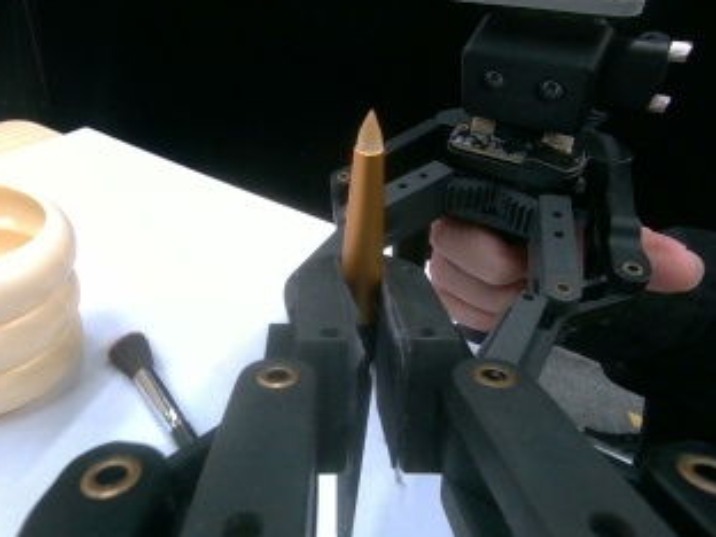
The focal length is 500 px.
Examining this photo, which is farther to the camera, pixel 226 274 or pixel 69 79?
pixel 69 79

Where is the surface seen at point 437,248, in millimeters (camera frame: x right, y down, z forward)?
(34, -8, 221)

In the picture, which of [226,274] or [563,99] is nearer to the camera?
[563,99]

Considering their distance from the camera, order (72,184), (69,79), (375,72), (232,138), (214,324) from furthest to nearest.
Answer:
(69,79)
(232,138)
(375,72)
(72,184)
(214,324)

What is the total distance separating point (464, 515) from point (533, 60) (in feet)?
0.469

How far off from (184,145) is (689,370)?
3.732ft

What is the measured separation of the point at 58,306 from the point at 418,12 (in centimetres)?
79.6

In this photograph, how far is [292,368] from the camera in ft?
0.228

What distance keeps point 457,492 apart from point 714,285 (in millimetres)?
274

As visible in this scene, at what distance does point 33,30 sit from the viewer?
1.223 meters

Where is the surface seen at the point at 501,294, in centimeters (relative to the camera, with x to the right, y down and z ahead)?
(6.0, 1.1, 21.7)

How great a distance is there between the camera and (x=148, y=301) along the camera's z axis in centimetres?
35.1

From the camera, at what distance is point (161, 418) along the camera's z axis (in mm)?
274

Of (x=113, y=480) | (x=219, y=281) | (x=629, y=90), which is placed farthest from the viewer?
(x=219, y=281)

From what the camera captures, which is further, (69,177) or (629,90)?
(69,177)

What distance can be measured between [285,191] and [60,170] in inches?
26.83

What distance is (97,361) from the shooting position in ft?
0.974

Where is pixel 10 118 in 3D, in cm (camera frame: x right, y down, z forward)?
(-97.1, -42.1, 129.4)

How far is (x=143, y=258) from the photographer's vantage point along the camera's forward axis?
389 millimetres

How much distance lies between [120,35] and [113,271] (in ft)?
3.285

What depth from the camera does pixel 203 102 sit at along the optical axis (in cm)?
110.6

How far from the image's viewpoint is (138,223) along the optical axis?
0.423 m

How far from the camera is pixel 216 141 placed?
113.9 centimetres
